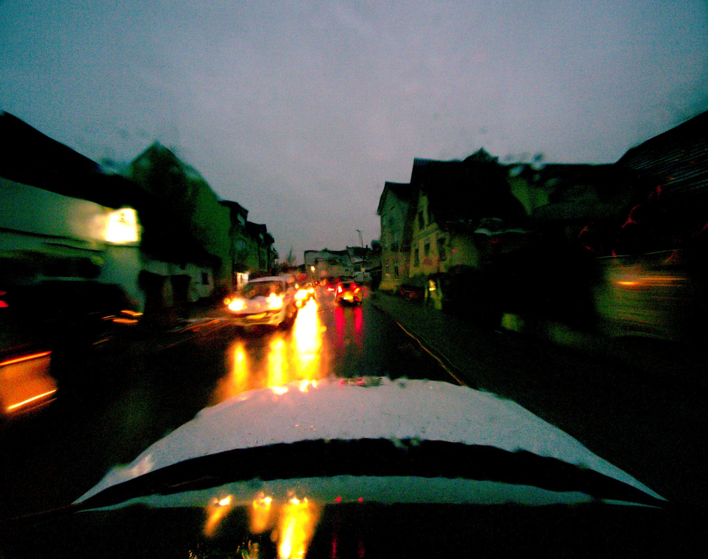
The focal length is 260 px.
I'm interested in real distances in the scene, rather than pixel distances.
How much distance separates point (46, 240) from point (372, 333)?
11078mm

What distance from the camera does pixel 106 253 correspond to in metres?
10.8

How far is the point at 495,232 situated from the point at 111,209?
16.8 metres

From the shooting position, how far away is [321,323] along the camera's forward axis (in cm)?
931

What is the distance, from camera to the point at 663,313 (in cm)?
298

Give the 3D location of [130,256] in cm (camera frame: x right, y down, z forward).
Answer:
(-1032, -97, 1197)

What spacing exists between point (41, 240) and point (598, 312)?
14.6 metres

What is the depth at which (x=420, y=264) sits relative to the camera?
755 inches

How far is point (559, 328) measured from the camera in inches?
203

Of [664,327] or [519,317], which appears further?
[519,317]

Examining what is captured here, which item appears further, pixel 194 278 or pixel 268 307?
pixel 194 278

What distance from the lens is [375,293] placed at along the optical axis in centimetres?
2428

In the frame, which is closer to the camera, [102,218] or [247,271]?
[102,218]

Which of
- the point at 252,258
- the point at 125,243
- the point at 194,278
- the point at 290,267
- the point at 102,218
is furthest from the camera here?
the point at 290,267

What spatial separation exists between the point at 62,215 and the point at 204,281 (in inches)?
498

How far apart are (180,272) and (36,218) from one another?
8.95m

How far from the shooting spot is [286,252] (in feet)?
156

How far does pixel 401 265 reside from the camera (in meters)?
28.6

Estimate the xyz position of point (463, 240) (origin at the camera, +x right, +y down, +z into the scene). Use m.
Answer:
(5.32, -1.90, 13.52)

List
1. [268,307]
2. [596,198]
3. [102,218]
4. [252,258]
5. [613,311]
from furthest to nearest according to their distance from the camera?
1. [252,258]
2. [596,198]
3. [102,218]
4. [268,307]
5. [613,311]

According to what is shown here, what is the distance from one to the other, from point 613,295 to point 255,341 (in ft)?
27.9

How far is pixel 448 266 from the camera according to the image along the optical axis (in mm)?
14530

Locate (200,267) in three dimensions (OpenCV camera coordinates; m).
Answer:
(-12.06, -0.82, 20.09)
